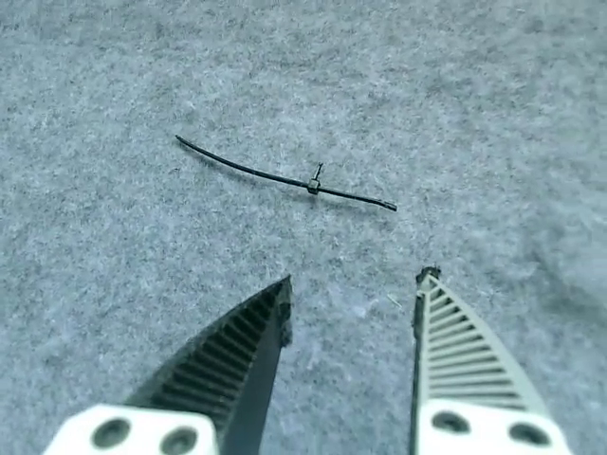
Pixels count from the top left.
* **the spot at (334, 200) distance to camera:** 0.174 metres
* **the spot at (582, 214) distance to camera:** 0.149 metres
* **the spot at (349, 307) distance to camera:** 0.158 metres
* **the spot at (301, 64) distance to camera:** 0.199 metres
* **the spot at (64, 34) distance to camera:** 0.246 metres
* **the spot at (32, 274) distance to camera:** 0.198 metres
